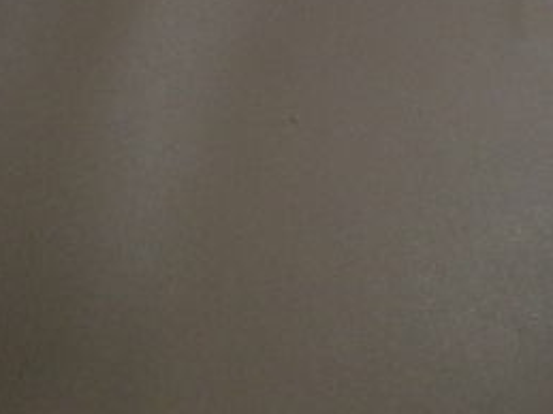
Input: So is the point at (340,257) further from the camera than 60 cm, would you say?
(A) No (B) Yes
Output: (A)
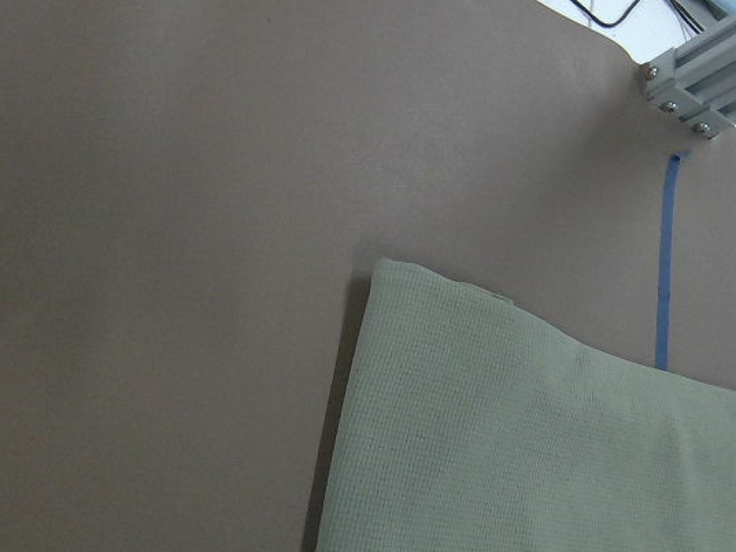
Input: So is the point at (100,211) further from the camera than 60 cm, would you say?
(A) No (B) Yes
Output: (A)
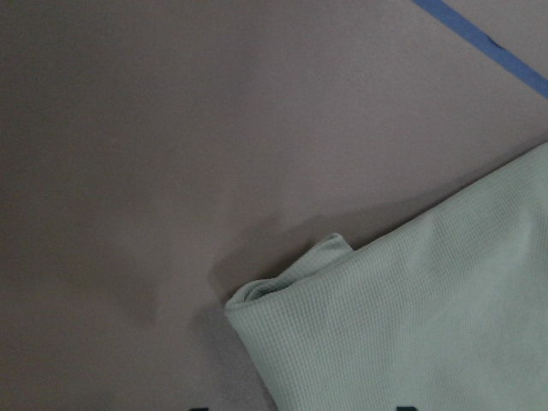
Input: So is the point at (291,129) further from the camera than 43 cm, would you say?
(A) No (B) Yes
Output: (A)
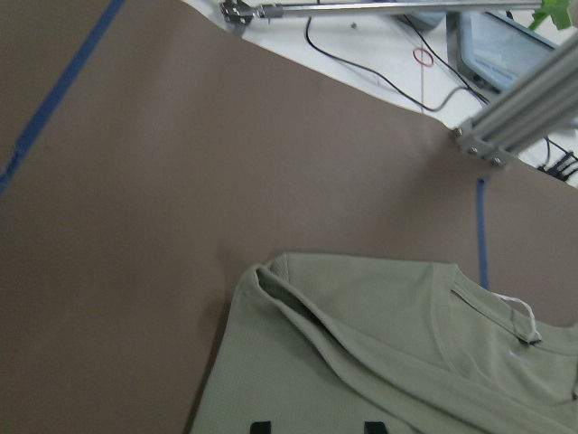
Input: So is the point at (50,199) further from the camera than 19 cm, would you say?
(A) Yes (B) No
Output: (A)
